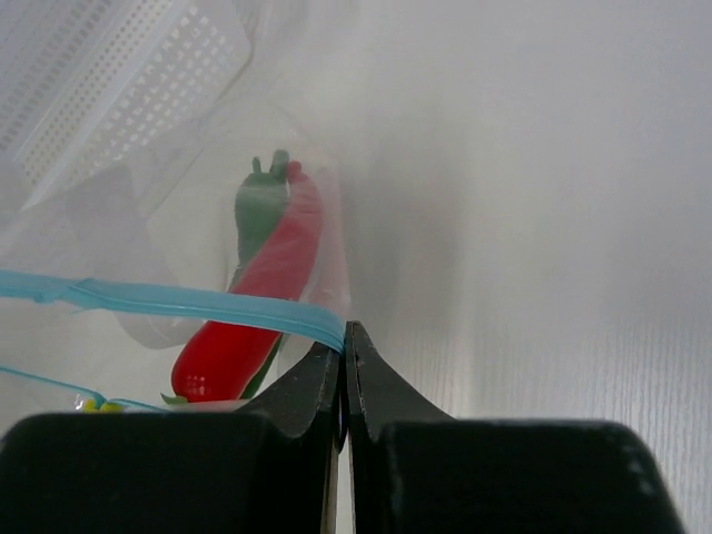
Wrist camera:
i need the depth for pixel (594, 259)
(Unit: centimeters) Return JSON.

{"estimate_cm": 26.4}

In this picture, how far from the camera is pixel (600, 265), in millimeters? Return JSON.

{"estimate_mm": 263}

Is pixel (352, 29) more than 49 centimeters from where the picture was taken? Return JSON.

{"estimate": false}

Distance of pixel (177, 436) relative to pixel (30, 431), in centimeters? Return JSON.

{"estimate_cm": 1.2}

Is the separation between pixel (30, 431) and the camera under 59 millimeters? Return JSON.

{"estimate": true}

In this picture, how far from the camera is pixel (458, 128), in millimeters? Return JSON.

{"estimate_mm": 312}

